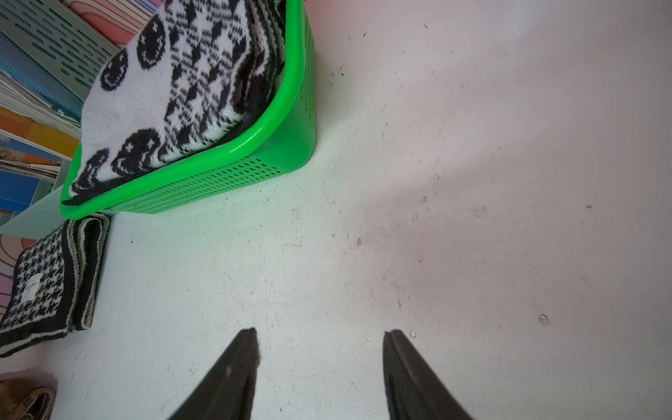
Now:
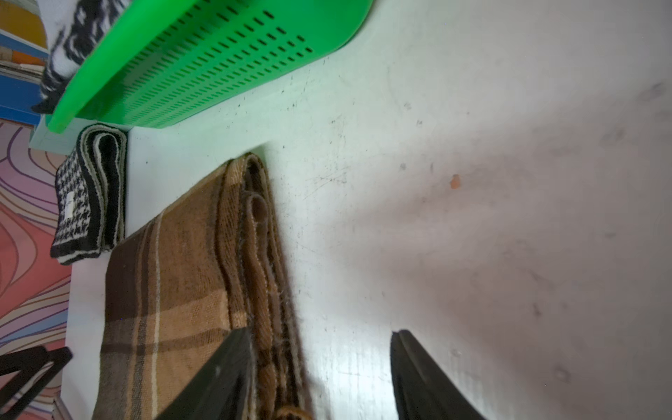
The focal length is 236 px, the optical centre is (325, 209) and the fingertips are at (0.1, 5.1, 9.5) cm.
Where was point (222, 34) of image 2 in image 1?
[230, 166]
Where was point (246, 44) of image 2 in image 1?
[242, 170]
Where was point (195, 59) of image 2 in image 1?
[208, 176]
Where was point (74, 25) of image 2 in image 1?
[122, 151]
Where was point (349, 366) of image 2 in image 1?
[308, 372]
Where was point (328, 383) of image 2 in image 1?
[294, 390]
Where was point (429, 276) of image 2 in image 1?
[350, 296]
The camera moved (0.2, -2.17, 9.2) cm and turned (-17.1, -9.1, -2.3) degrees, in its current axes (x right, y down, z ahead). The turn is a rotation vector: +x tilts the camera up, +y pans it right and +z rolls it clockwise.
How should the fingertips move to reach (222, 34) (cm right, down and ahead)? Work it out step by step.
Match in image 1: (230, 166)
Lens distortion: small, but non-square pixels can throw off triangulation
Depth: about 12.3 cm
Right of the camera: about -5.4 cm
Down from the camera: about -8.5 cm
Offset = (right, down, depth) - fingertips = (-5.4, -8.5, 12.3) - (0.1, 5.1, 9.5) = (-5.5, -13.6, 2.8) cm
Between the fingers? no
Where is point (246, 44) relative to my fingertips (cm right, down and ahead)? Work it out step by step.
Match in image 1: (242, 170)
Lens distortion: small, but non-square pixels can throw off triangulation
Depth: about 13.4 cm
Right of the camera: about -4.5 cm
Down from the camera: about -8.7 cm
Offset = (right, down, depth) - fingertips = (-4.5, -8.7, 13.4) - (0.1, 5.1, 9.5) = (-4.6, -13.8, 3.9) cm
Between the fingers? no
